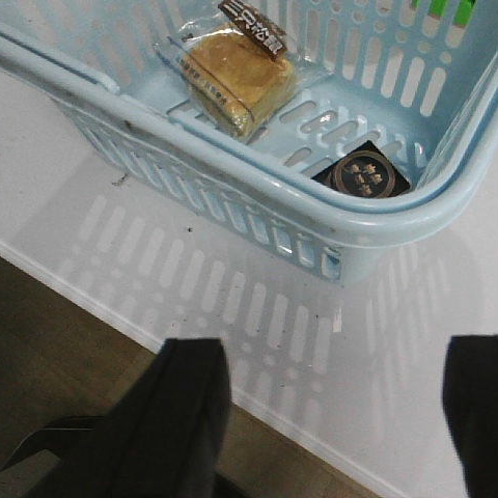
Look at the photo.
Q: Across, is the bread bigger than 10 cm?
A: nope
